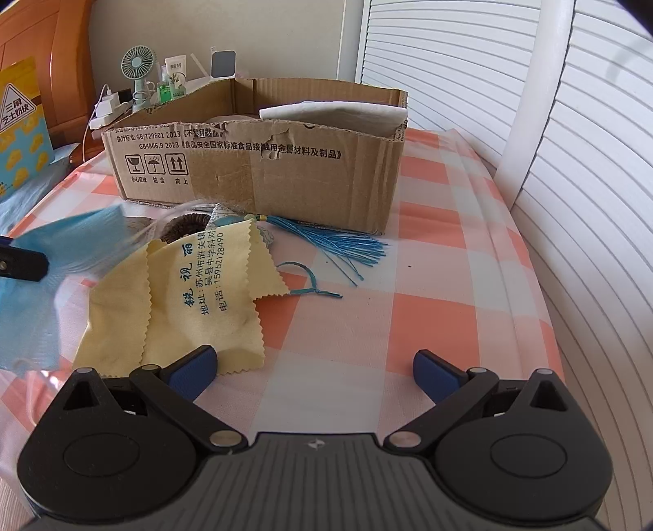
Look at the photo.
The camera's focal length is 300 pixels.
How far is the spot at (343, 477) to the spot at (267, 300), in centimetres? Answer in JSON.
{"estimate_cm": 14.1}
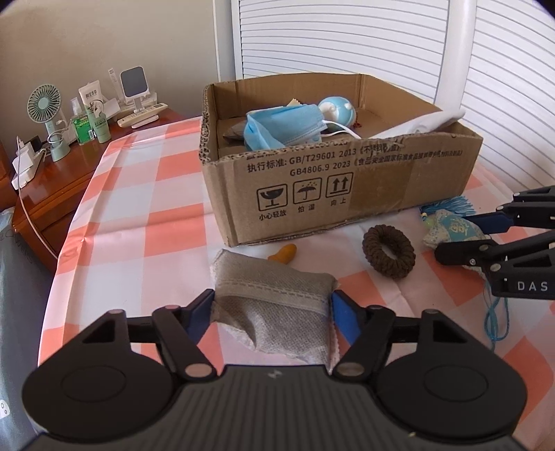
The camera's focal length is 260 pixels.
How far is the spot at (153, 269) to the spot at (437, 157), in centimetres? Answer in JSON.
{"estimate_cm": 24.7}
